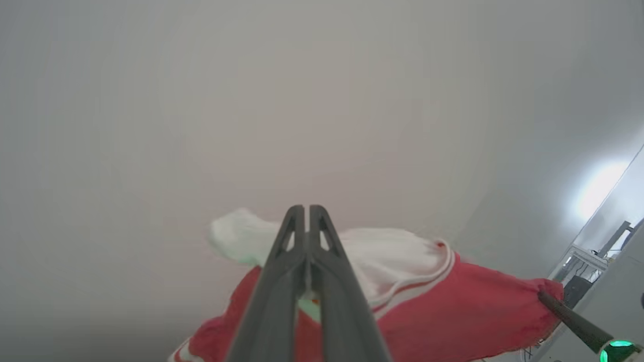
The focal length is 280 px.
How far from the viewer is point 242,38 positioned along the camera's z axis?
25.8 cm

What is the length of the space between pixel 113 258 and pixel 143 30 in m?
0.23

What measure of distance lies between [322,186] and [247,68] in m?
0.17

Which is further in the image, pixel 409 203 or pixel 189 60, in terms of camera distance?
pixel 409 203

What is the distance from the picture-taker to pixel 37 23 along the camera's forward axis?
7.52 inches

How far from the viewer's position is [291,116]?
31.0cm

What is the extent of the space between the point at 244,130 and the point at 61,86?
0.15 metres

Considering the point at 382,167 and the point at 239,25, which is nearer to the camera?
the point at 239,25

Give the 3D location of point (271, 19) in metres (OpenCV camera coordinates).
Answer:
(-0.047, -0.153, 0.260)

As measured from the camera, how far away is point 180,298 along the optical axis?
0.34 meters

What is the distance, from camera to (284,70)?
0.29 m

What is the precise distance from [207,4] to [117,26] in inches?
2.97

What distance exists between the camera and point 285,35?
27.2 cm

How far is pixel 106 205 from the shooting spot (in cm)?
26.6

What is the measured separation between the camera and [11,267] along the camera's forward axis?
9.82 inches

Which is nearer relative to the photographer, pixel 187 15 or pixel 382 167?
pixel 187 15

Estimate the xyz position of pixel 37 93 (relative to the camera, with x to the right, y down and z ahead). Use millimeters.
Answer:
(-229, -70, 208)
